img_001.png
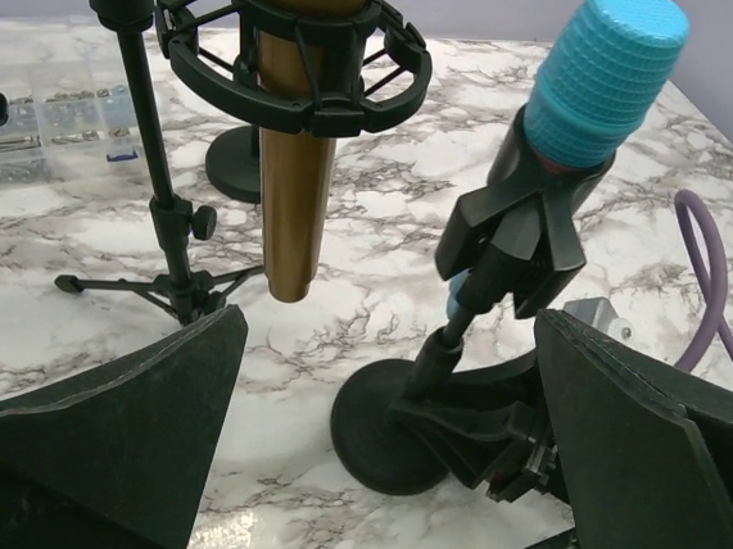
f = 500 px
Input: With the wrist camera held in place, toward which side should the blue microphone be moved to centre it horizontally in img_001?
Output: left
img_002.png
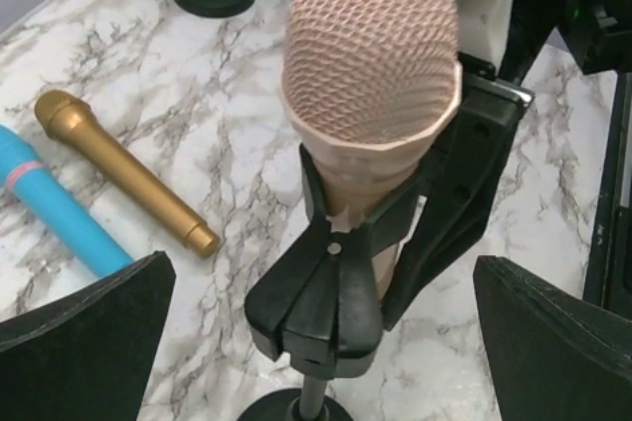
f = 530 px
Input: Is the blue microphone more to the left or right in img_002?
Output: left
